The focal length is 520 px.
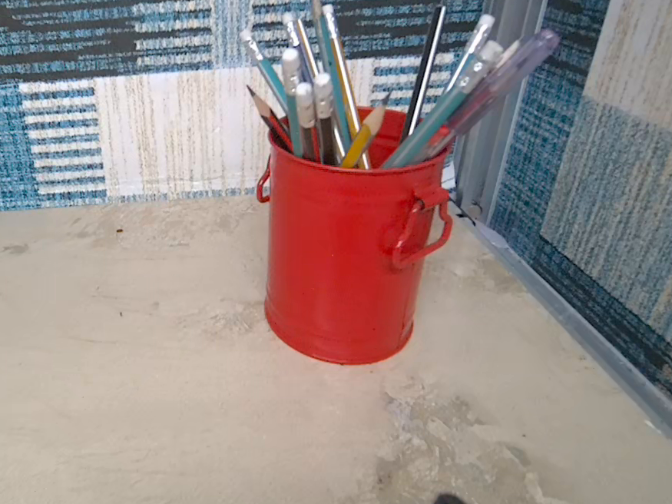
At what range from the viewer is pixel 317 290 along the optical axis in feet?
0.982

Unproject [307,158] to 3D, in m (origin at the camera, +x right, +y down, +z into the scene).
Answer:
(-0.017, -0.046, 0.281)

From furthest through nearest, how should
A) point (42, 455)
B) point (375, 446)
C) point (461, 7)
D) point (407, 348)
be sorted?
point (461, 7)
point (407, 348)
point (375, 446)
point (42, 455)

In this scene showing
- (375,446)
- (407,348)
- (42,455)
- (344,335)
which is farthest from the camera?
(407,348)

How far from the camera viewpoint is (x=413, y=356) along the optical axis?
33.8 cm

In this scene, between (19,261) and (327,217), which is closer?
(327,217)

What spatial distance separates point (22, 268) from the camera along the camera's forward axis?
0.354 metres

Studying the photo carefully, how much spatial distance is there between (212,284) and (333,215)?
0.134m

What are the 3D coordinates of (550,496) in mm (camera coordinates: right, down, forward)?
(89, 102, 275)

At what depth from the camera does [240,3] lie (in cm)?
44.0

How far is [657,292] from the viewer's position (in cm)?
41.0

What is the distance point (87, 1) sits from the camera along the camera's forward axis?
1.305 ft

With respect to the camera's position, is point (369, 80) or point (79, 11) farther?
point (369, 80)

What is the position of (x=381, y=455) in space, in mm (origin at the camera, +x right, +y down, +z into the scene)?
(18, 93, 275)

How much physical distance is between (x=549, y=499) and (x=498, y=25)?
36.4 centimetres

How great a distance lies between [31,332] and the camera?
0.301m

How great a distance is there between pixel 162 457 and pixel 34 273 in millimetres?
193

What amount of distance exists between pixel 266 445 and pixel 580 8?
37.7 centimetres

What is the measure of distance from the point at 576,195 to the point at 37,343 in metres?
0.408

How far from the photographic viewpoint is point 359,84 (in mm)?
504

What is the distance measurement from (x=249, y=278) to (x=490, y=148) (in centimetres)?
27.6

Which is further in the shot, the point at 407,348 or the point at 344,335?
the point at 407,348

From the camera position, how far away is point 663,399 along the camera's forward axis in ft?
1.323
